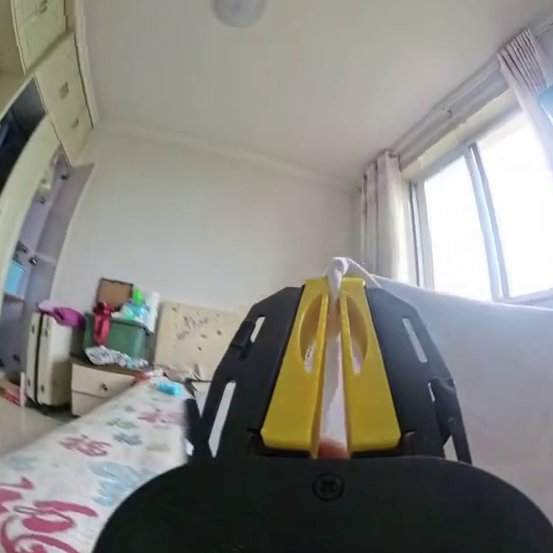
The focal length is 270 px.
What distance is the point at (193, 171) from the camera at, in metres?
5.793 m
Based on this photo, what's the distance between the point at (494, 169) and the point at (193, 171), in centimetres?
602.0 cm
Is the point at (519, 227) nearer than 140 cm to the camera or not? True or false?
false
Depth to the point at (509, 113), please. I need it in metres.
3.090 m
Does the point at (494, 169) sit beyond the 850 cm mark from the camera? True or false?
false
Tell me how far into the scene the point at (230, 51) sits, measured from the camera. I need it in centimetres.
388.9 cm
